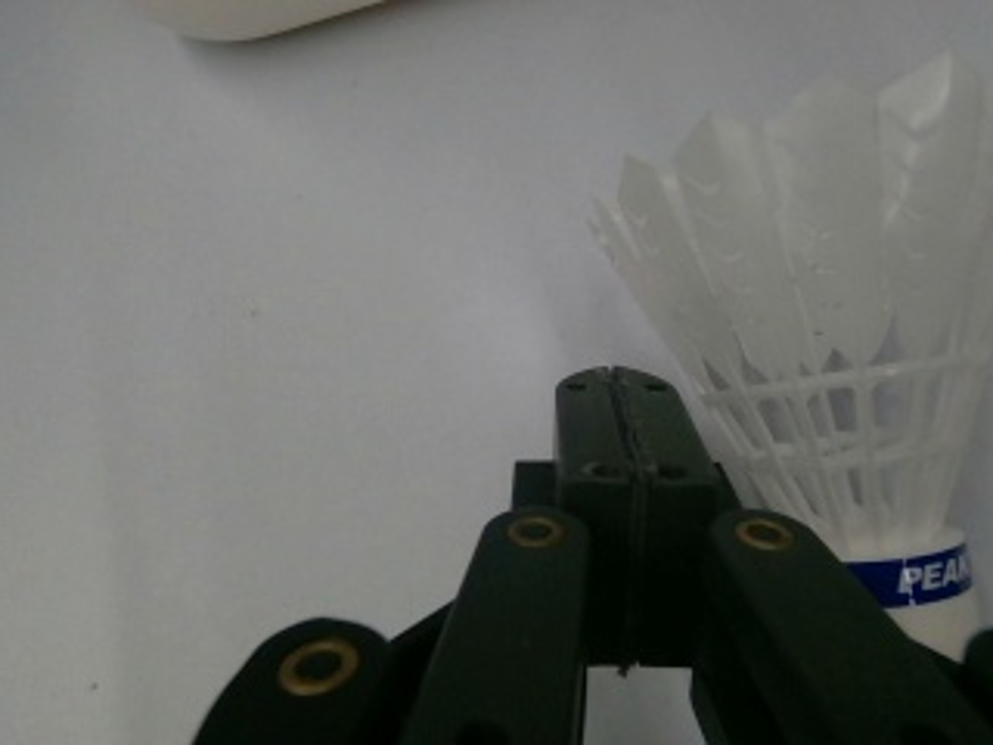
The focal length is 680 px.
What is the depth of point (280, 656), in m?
0.06
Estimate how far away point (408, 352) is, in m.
0.13
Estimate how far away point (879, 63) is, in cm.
14.4
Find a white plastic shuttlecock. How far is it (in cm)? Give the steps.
Location: (814, 246)
Edges: (639, 302), (989, 357)
Span in the image = √((989 − 639)² + (357 − 302)²) = 354 px
Actual span ≈ 5.4 cm
Depth = focal length × actual span ÷ span in the image = 680 × 5.4 ÷ 354 = 10.4 cm
